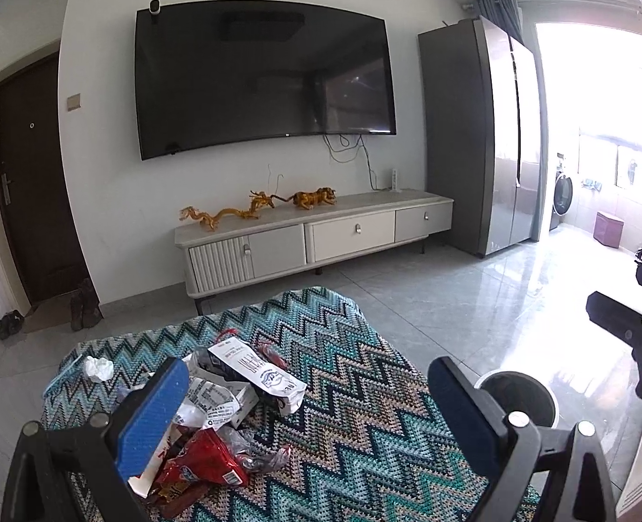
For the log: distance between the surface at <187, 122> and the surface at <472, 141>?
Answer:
~175.6 centimetres
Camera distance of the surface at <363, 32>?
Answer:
~142.3 centimetres
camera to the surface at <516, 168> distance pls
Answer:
~169.5 centimetres
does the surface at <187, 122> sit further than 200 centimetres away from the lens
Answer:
no
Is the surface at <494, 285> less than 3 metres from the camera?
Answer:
yes
